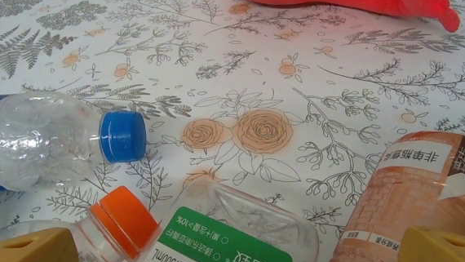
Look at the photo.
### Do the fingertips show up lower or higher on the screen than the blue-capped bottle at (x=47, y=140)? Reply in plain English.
In the picture, the fingertips appear lower than the blue-capped bottle at (x=47, y=140).

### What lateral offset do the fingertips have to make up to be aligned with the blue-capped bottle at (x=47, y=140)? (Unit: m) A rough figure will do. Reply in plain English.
Roughly 0.10 m to the left for the blue-capped bottle at (x=47, y=140).

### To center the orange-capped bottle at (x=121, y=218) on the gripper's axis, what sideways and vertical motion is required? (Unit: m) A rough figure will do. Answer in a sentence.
The alignment correction needed for the orange-capped bottle at (x=121, y=218) in gripper coordinates is 0.05 m to the left and 0.02 m down.

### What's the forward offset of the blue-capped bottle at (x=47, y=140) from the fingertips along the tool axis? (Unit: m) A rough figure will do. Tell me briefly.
Still 0.08 m.

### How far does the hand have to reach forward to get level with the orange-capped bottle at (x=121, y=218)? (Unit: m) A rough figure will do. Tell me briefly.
0.04 m ahead.

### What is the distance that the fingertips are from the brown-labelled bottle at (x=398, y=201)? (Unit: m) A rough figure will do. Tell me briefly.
approx 0.06 m

